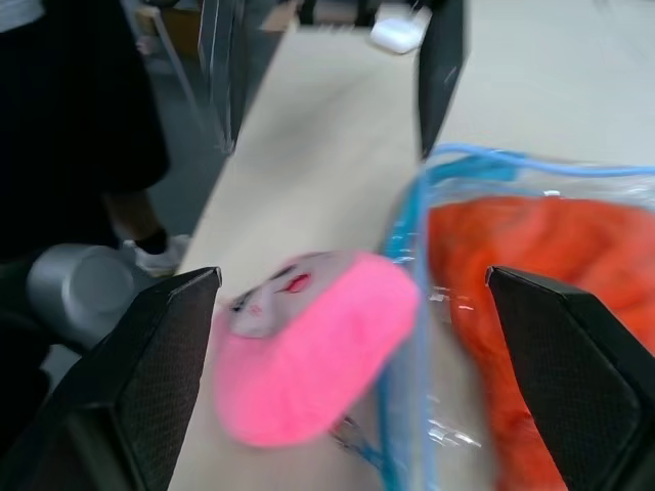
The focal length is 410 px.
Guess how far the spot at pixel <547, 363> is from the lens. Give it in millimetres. about 76 mm
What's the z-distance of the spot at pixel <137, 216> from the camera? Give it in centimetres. about 90.4 cm
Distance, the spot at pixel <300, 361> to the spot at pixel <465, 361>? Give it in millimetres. about 113 mm
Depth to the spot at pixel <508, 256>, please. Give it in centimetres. about 21.7 cm
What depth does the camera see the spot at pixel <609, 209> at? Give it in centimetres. about 23.7 cm
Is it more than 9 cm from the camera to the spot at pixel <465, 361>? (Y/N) Y
